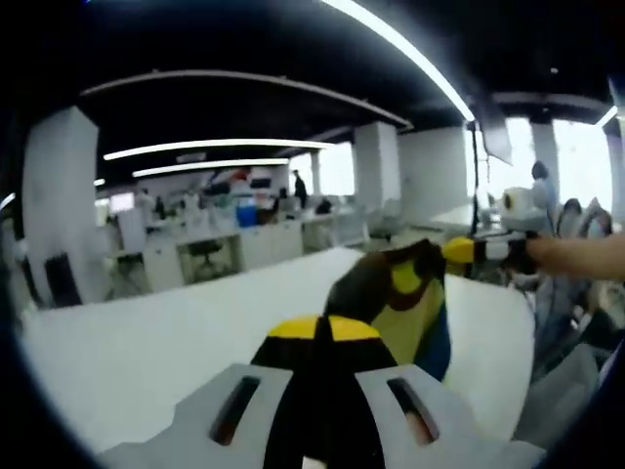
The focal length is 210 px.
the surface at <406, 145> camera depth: 192.2 in
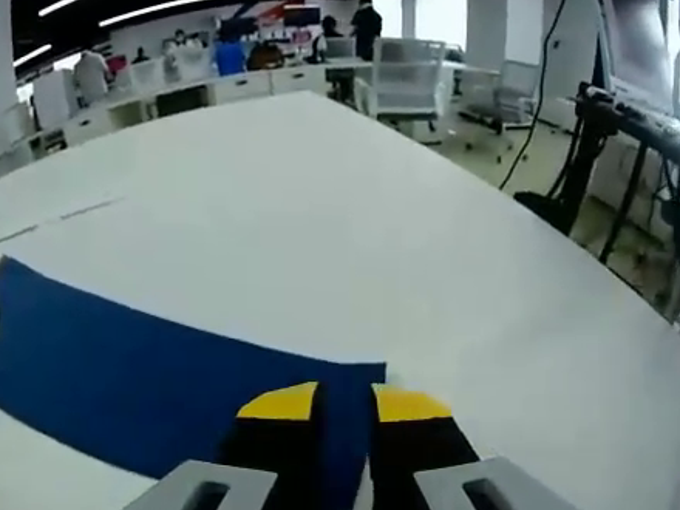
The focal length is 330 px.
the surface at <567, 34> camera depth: 113.3 in
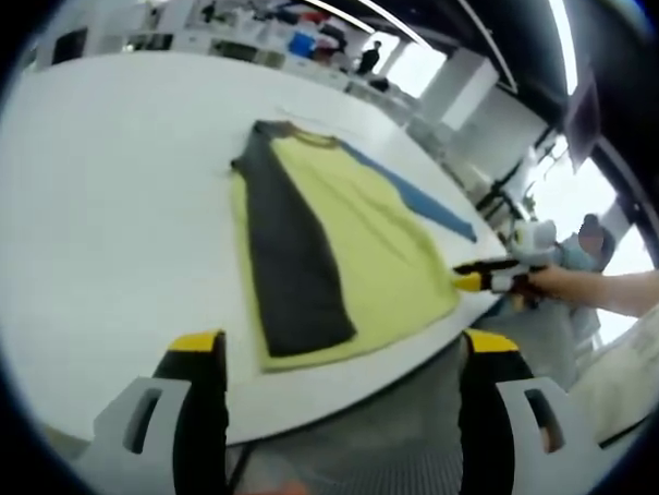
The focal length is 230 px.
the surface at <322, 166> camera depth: 15.5 in
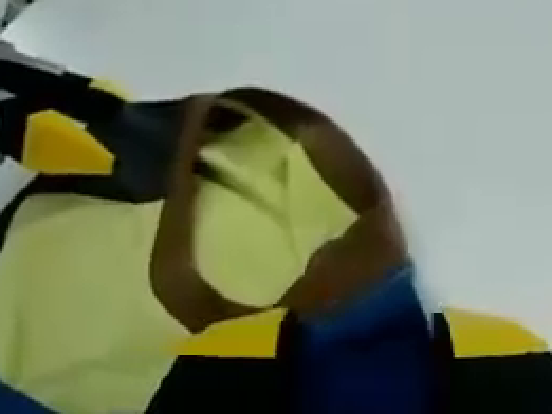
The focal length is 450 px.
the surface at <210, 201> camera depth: 7.9 in
